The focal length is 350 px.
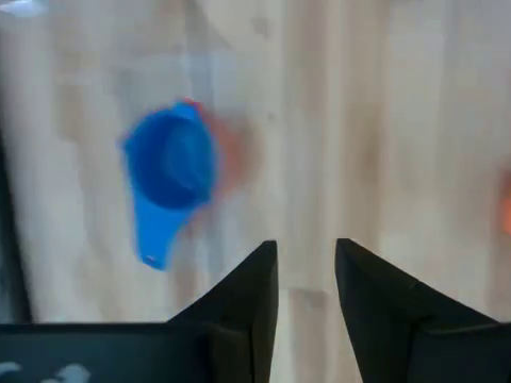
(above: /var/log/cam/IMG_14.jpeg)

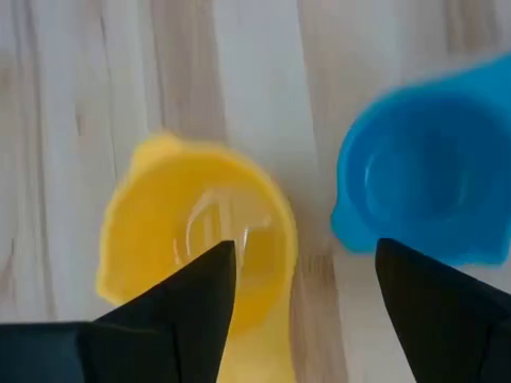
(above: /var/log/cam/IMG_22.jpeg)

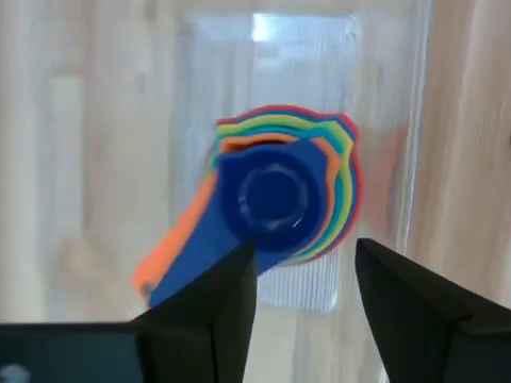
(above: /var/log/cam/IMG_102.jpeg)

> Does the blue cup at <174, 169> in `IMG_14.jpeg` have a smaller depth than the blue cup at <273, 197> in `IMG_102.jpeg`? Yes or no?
No
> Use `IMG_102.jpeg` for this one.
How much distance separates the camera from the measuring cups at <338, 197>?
15.8cm
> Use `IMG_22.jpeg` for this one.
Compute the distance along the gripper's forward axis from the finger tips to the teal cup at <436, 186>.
4.0cm
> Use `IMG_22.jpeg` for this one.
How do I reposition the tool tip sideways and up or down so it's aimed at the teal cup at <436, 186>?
Right 5.7cm, up 1.0cm
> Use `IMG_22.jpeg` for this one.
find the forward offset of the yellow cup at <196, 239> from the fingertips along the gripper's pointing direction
5.3cm
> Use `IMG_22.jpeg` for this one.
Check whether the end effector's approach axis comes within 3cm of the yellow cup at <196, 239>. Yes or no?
No
